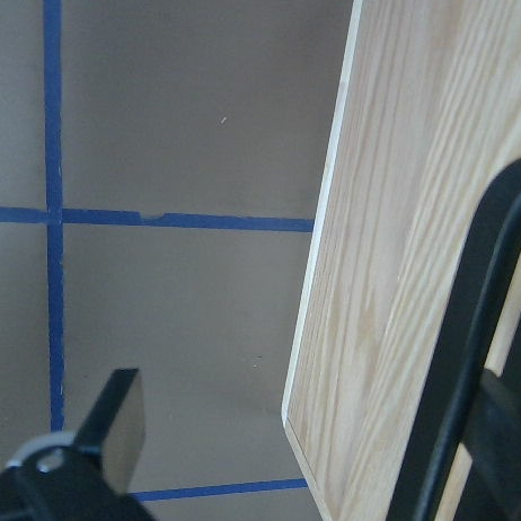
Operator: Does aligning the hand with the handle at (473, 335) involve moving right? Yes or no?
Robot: Yes
